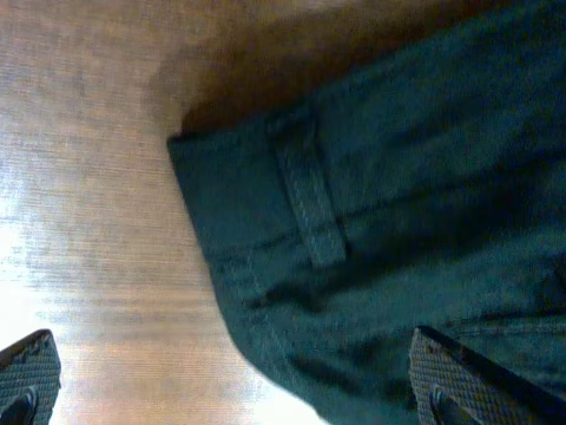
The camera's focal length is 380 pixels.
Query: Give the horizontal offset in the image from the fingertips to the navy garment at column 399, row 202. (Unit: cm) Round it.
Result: 5 centimeters right.
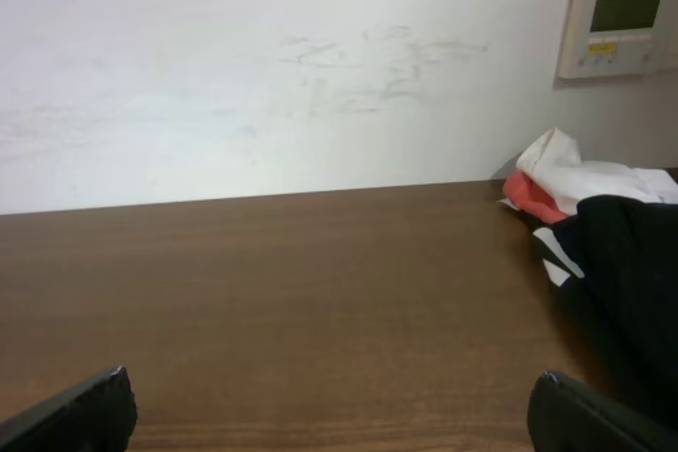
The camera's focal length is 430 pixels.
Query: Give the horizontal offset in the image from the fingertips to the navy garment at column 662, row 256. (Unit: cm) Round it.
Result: 27 centimeters right.
